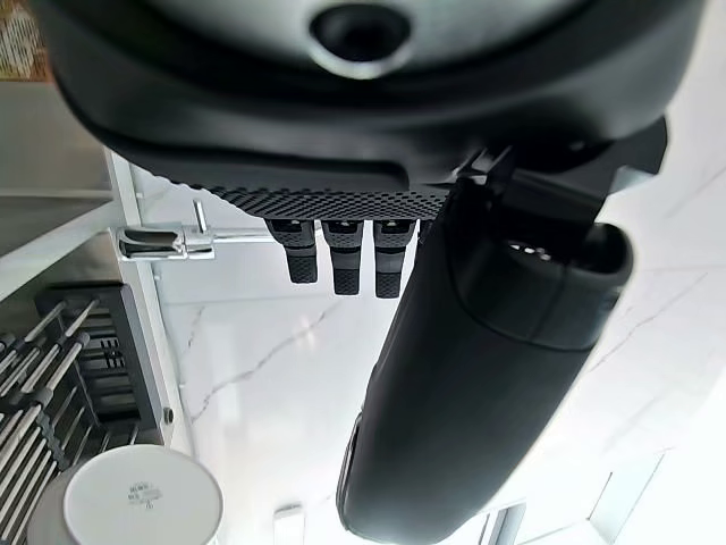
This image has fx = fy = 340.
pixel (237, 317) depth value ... 61 centimeters
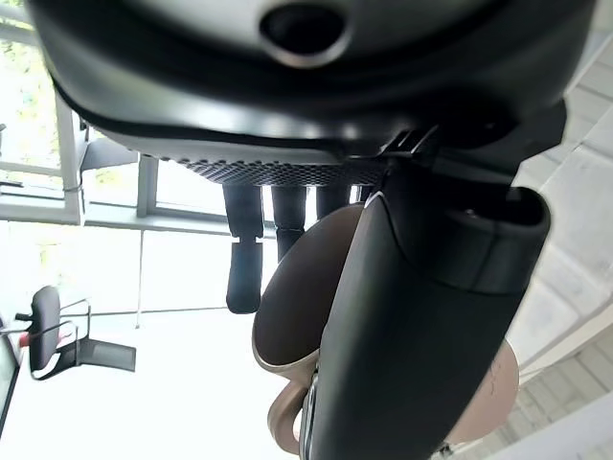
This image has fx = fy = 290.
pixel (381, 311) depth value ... 7 centimeters
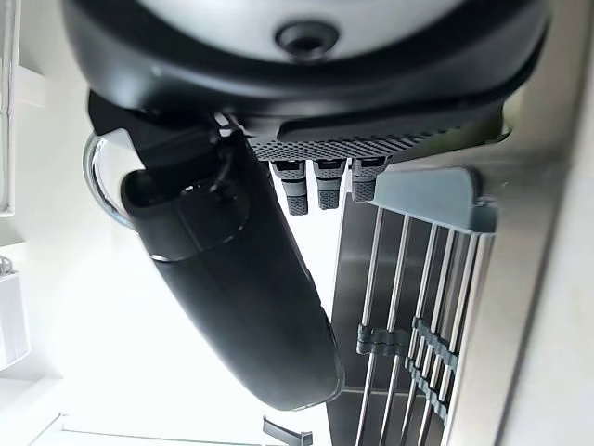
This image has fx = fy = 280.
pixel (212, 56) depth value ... 4 centimeters
